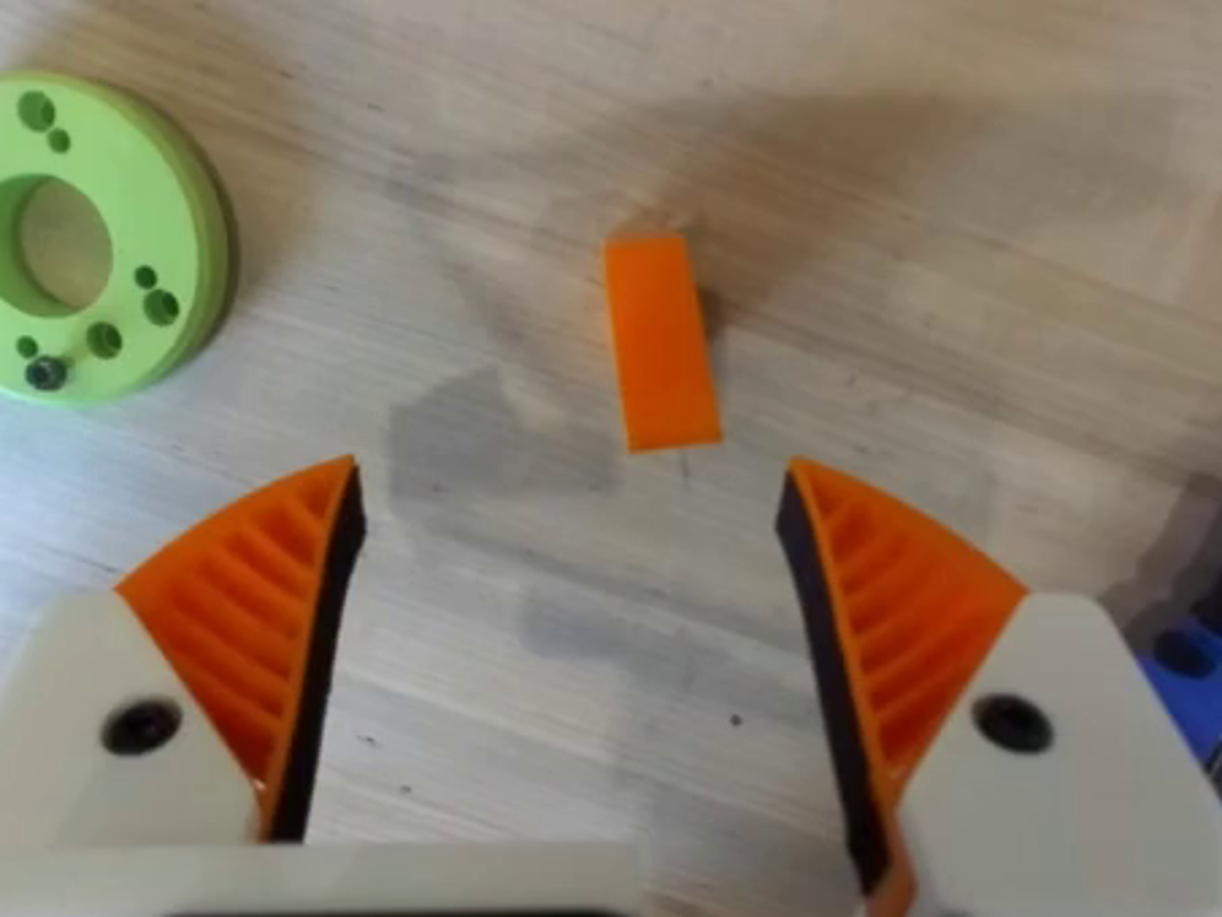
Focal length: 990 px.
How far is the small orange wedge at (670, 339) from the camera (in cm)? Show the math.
True size ≈ 2.1 cm
Opposite edges: (613, 347), (707, 334)
Apparent size = √((707 - 613)² + (347 - 334)²) = 95 px
Depth = focal length · true size / apparent size = 990 · 2.1 / 95 = 21.9 cm
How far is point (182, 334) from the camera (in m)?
0.271
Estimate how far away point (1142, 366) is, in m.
0.274
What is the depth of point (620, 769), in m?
0.322
